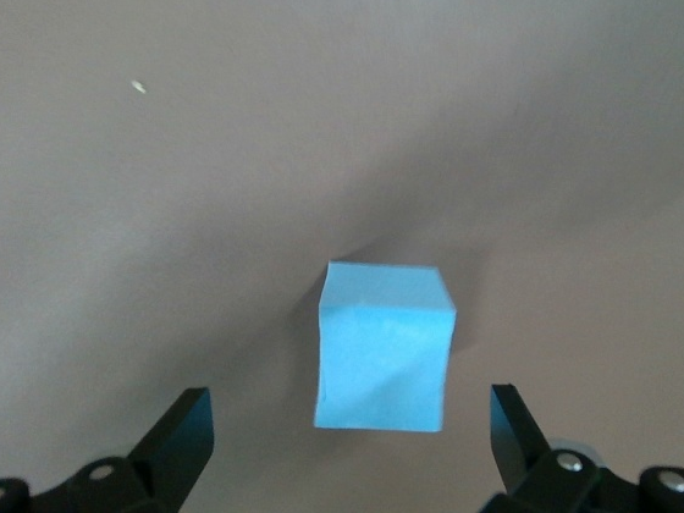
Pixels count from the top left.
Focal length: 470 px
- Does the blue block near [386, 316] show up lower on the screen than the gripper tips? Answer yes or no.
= no
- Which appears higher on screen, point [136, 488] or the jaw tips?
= the jaw tips
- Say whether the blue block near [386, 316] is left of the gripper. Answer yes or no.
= no
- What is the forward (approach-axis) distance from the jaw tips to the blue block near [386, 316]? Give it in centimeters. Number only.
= 2.6
